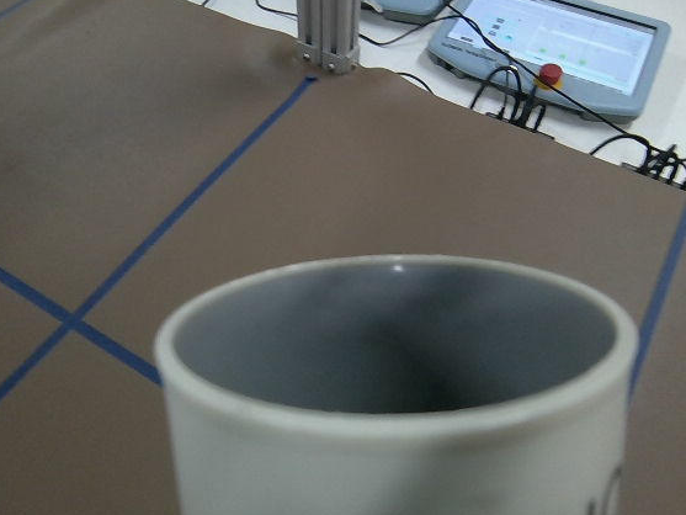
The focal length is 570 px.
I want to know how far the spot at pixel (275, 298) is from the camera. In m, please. In this image, the depth of the spot at pixel (275, 298) is roughly 0.136 m.
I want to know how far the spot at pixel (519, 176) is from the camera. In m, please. In this image, the depth of the spot at pixel (519, 176) is roughly 0.549 m.
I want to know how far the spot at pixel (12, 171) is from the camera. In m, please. In this image, the depth of the spot at pixel (12, 171) is roughly 0.545 m.
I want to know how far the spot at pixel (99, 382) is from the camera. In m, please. In this image, the depth of the spot at pixel (99, 382) is roughly 0.425 m.
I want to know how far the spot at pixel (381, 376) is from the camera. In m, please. In this image, the depth of the spot at pixel (381, 376) is roughly 0.147 m.
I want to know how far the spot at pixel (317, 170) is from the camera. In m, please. In this image, the depth of the spot at pixel (317, 170) is roughly 0.550 m.
